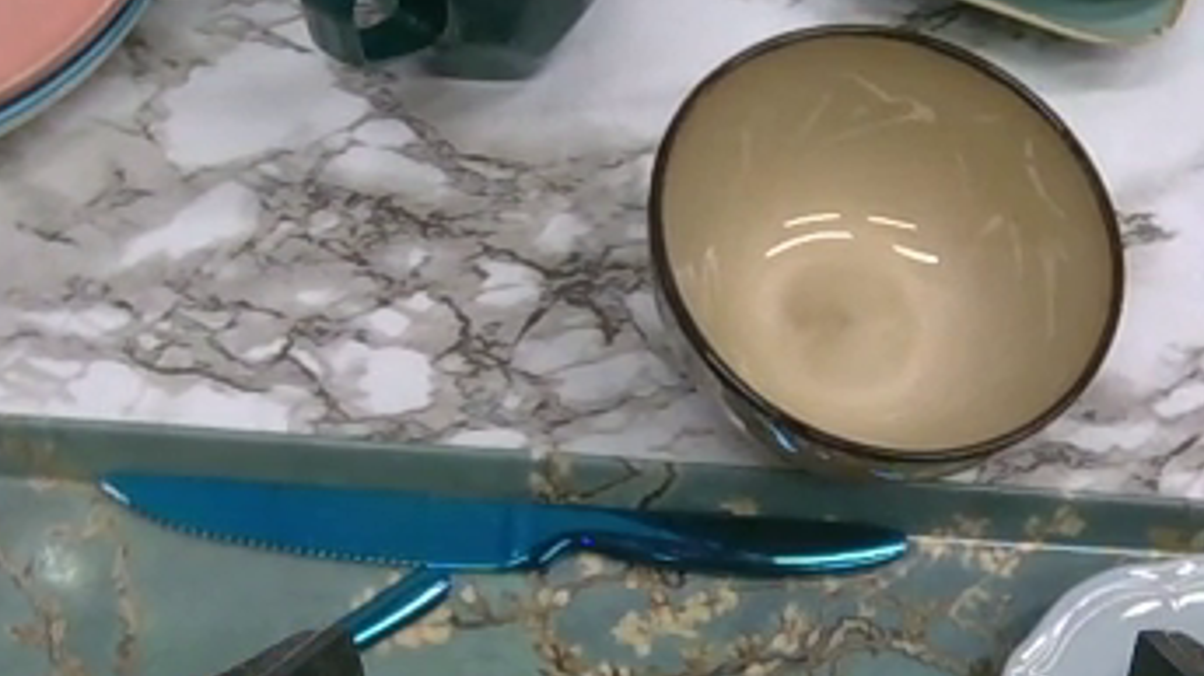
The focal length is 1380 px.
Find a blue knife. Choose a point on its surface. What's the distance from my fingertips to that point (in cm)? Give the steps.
Where the fingertips would meet: at (741, 666), depth: about 14.9 cm
Blue knife: at (365, 527), depth: about 36.5 cm
Forward = object depth - fingertip depth = 36.5 - 14.9 = 21.6 cm
Right of the fingertips: about -11.0 cm
Down from the fingertips: about -1.0 cm
Total distance = sqrt(forward^2 + right^2 + down^2) = sqrt(21.6^2 + (-11.0)^2 + (-1.0)^2) = 24.3 cm
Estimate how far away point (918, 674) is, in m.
0.385
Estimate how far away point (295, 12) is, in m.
0.421
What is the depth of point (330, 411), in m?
0.382
